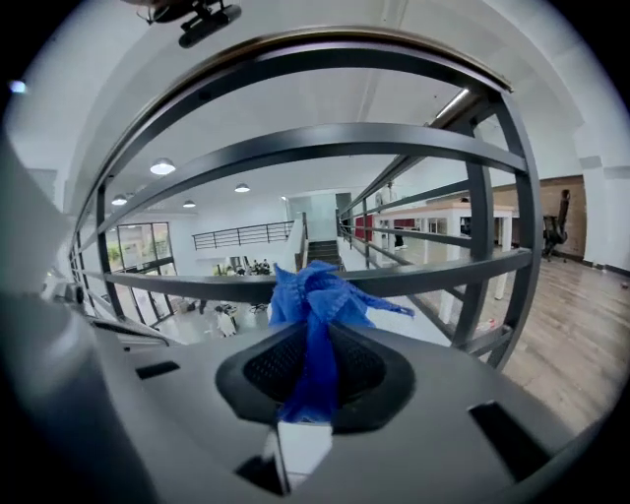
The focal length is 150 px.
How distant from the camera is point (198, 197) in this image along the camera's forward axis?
20.210 feet

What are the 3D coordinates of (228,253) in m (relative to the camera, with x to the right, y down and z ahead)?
(-4.350, 0.335, 6.722)

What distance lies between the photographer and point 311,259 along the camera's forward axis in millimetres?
5550

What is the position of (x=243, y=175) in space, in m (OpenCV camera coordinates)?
(-3.224, -3.138, 5.803)

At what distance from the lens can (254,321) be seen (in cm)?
529.2

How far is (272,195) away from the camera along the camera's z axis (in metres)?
6.628

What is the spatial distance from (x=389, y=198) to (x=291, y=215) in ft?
19.483

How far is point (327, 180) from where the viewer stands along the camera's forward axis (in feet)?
19.226

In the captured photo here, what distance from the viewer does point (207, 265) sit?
7.720 metres

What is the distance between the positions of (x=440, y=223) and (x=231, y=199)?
8999mm

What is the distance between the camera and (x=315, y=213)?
25.811ft

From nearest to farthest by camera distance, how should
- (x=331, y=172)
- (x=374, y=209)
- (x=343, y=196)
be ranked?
1. (x=374, y=209)
2. (x=331, y=172)
3. (x=343, y=196)

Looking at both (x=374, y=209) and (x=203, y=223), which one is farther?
(x=203, y=223)

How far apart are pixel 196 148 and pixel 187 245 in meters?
5.344

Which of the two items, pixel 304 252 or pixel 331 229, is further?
pixel 331 229

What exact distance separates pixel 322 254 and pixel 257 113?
4909mm

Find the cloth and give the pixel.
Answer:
[312, 315]

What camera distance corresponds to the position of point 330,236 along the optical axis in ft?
25.860
